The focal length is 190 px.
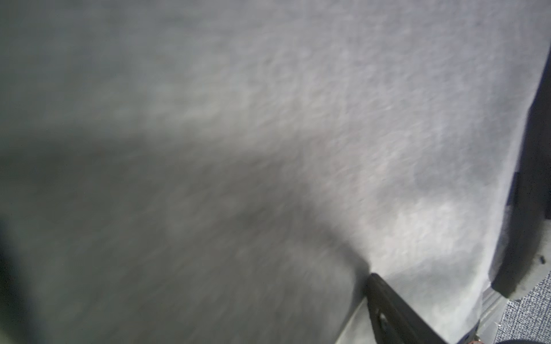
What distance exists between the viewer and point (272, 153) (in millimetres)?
60

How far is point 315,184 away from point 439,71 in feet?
0.230

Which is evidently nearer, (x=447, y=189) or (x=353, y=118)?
(x=353, y=118)

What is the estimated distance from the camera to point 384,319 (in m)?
0.079

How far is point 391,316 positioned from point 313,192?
0.055 metres

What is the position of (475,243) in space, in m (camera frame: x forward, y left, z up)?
(0.118, -0.121, -0.040)

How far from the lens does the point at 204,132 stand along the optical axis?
2.12 inches

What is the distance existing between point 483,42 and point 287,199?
104mm

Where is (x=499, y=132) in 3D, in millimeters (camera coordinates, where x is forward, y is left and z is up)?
(100, -114, 20)

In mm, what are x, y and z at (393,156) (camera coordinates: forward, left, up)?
(79, -47, 7)

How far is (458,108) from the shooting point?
0.089 m

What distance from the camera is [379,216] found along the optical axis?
0.085m

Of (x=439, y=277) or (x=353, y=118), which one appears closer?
(x=353, y=118)

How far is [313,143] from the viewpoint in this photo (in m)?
0.064

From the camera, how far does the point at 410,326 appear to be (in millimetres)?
64

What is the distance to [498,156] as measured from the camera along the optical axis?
0.105 m

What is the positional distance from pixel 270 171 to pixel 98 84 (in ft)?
0.150

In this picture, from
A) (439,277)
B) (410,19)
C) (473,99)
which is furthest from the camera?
(439,277)

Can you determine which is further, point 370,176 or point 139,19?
point 370,176

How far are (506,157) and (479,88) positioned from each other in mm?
53

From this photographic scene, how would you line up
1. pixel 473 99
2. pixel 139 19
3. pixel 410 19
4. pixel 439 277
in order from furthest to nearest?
pixel 439 277 → pixel 473 99 → pixel 410 19 → pixel 139 19

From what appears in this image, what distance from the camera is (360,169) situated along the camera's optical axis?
0.074 meters
